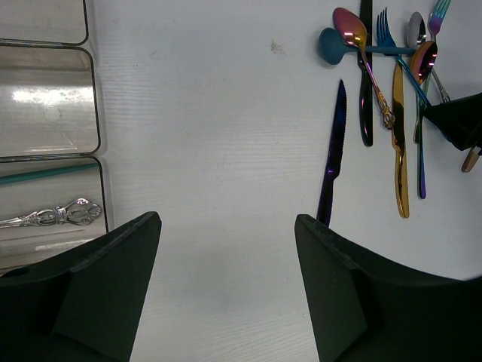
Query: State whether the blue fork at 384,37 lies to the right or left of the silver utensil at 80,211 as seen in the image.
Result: right
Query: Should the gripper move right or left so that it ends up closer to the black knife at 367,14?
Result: right
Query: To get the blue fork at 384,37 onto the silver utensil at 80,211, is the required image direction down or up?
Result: down
